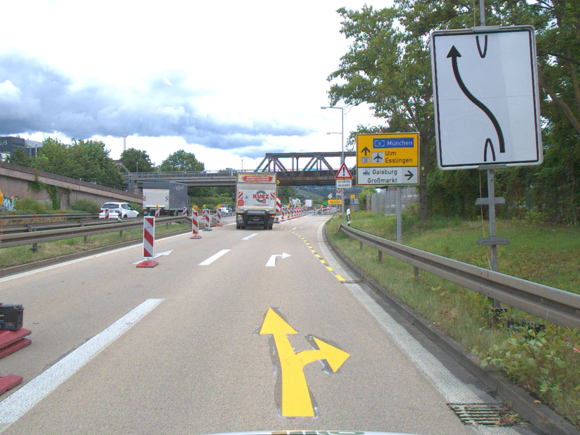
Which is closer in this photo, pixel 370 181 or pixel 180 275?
pixel 180 275

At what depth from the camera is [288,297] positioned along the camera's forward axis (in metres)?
10.5

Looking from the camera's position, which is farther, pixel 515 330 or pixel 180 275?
pixel 180 275

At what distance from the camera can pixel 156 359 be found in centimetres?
608

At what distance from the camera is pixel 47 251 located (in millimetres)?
16970

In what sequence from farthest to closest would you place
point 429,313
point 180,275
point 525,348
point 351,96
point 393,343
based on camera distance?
point 351,96 → point 180,275 → point 429,313 → point 393,343 → point 525,348

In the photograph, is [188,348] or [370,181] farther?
[370,181]

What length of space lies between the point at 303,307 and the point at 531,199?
19381 mm

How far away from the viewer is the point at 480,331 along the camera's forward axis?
6505 millimetres

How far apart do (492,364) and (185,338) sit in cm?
356

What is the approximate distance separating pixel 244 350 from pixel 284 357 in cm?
48

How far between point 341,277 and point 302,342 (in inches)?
266

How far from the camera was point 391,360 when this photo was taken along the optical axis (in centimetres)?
622

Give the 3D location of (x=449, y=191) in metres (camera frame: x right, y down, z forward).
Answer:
(9.25, -1.46, 34.02)

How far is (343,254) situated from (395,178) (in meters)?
6.14

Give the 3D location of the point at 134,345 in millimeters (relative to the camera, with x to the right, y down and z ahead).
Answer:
(-1781, 1393, 6705)

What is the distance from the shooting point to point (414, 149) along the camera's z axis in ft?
76.4

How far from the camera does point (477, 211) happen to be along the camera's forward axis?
3181cm

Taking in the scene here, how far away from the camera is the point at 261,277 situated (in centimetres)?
1327

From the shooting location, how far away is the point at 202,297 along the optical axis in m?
10.3

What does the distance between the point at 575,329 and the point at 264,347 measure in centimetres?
337

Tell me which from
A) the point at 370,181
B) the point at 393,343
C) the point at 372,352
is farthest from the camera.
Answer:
the point at 370,181

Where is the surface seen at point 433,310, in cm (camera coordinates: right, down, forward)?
(199, 122, 813)
